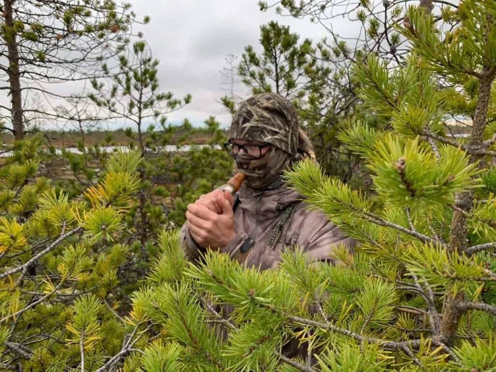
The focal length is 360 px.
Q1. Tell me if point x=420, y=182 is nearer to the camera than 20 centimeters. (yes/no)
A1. no

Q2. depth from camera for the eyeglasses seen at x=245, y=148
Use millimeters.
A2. 1119 millimeters

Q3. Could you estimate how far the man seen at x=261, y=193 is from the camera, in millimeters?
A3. 1150 millimeters

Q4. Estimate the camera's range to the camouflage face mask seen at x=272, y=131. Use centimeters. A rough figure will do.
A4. 111 centimeters

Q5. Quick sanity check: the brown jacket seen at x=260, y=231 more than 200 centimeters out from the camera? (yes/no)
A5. no

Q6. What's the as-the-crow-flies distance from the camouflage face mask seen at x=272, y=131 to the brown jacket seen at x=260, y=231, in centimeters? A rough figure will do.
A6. 31 centimeters

